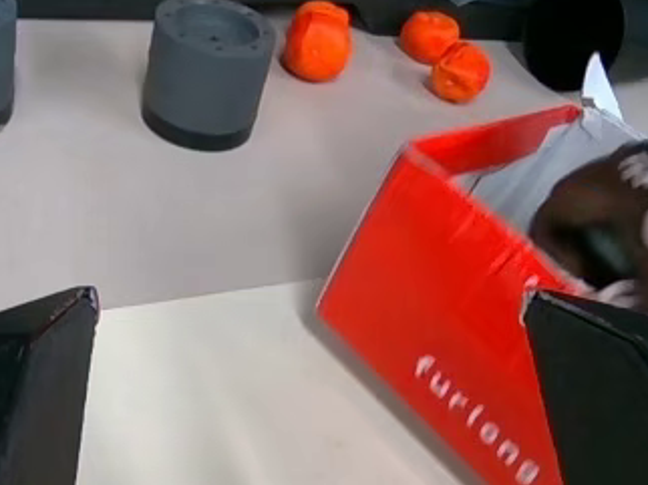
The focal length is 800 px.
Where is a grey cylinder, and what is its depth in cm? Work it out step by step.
Position in the image: (210, 43)
Opposite edges: (187, 145), (223, 0)
Span in pixels = sqrt((223 - 187)**2 + (145 - 0)**2) = 149 px
True span ~ 8.0 cm
Depth = focal length * true span / span in pixels = 800 * 8.0 / 149 = 43.0 cm
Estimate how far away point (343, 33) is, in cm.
48.6
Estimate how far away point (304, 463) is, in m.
0.293
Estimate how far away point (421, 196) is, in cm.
27.1
